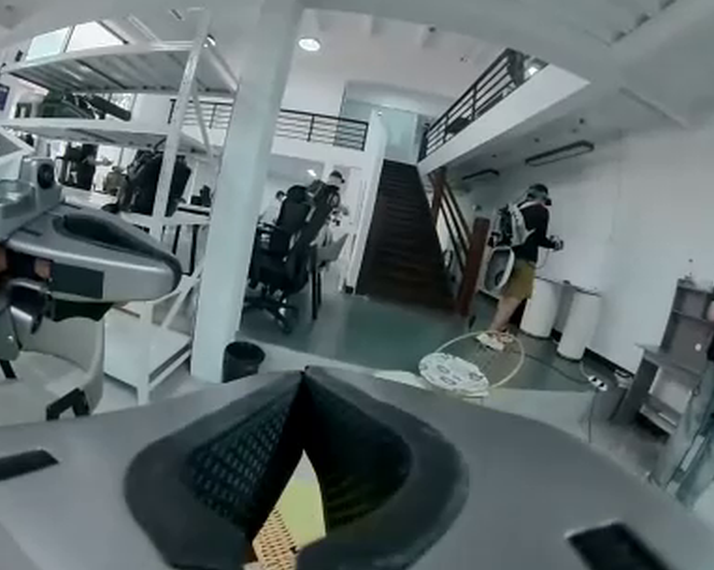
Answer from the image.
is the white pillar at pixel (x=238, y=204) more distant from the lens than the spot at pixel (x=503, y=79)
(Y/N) N
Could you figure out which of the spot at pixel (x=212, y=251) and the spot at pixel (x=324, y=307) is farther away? The spot at pixel (x=324, y=307) is further.
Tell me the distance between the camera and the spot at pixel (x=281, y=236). It's 2.54 meters away.
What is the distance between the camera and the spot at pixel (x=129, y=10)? Estimated at 1.15 meters.
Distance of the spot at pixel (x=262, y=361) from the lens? The spot at pixel (x=262, y=361) sits about 1.87 meters away.
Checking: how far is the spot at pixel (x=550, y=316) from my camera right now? 3.29 meters.
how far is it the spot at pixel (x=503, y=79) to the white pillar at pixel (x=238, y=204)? Somewhere around 4.15 meters.
